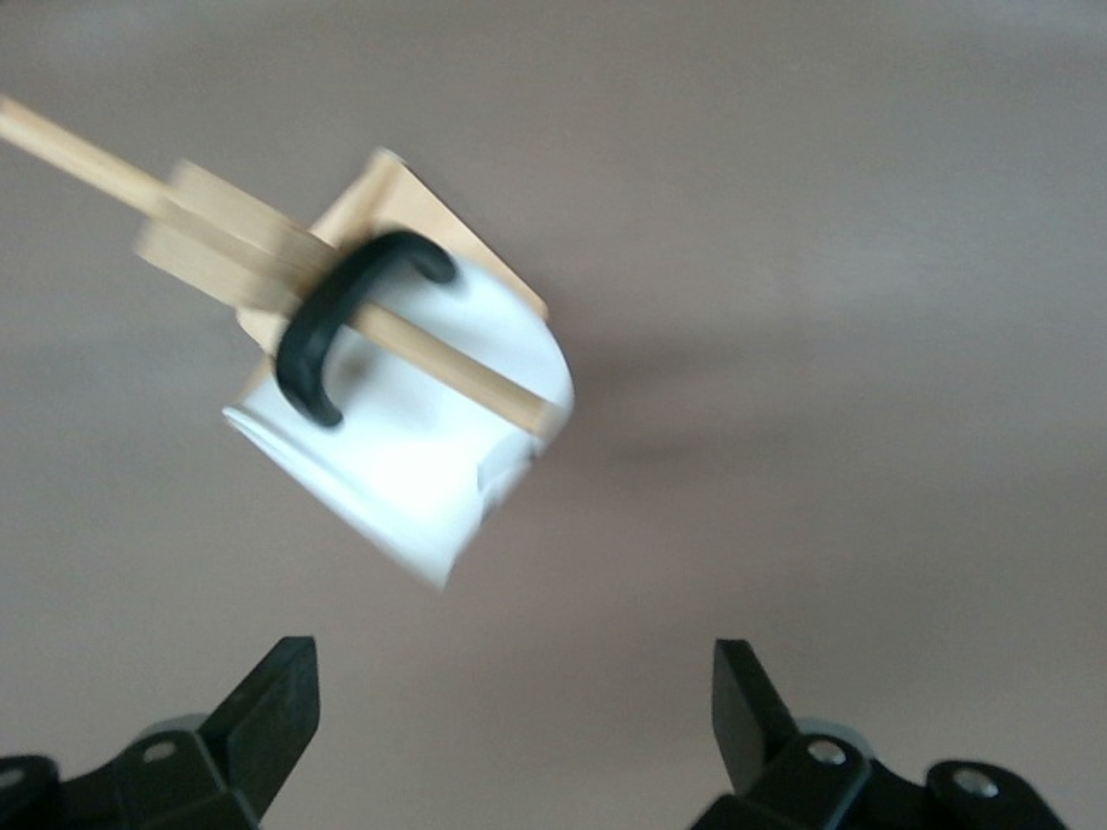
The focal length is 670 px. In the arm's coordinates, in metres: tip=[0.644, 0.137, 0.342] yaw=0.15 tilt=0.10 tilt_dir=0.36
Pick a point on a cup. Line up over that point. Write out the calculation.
Cup: at (405, 459)
Going straight down, the gripper lands at: (500, 474)
Error right in the image ≈ -0.032 m
Error up in the image ≈ 0.048 m
Image right, in the arm's axes = (cos(yaw), sin(yaw)) = (cos(0.15), sin(0.15)) = (0.989, 0.149)
Image up, in the arm's axes = (-sin(yaw), cos(yaw)) = (-0.149, 0.989)
Move = error right · image right + error up · image up = -0.032 · (0.989, 0.149) + 0.048 · (-0.149, 0.989) = (-0.039, 0.043) m
New position = tip + move = (0.644, 0.137) + (-0.039, 0.043) = (0.605, 0.180) m
Distance to move = √((-0.039)² + 0.043²) = 0.058 m
Lined up to begin with (within 0.02 m)? 0.058 ≥ 0.02, so no
